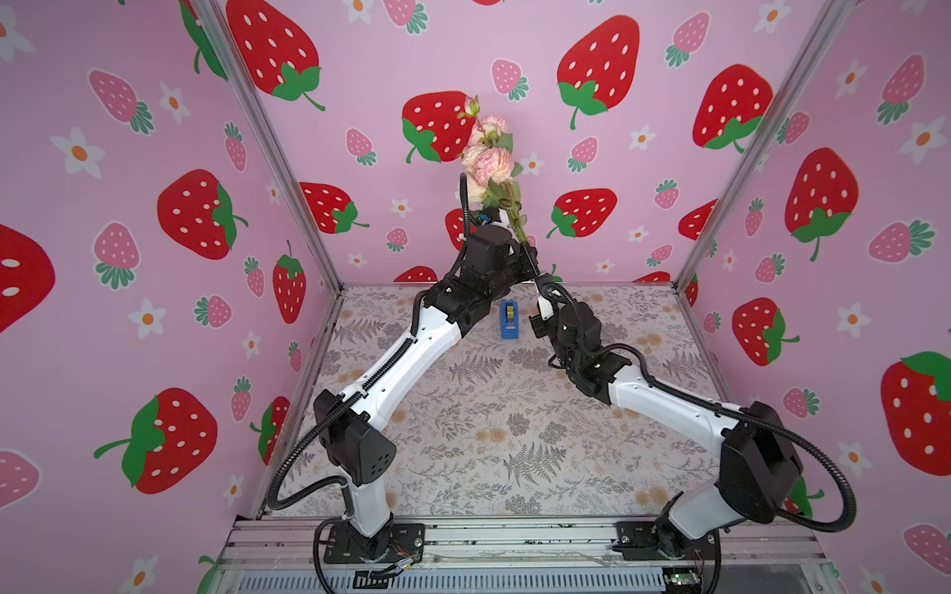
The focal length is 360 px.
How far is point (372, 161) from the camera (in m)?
0.94
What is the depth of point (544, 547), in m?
0.76
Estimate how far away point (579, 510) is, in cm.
79.2
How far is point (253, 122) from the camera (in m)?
0.83
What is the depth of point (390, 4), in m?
0.71
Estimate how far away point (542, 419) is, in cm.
93.0
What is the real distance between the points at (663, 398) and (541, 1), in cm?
77.1
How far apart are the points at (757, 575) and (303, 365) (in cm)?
120.0
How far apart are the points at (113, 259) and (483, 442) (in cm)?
75.5
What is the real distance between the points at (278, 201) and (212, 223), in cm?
25.4
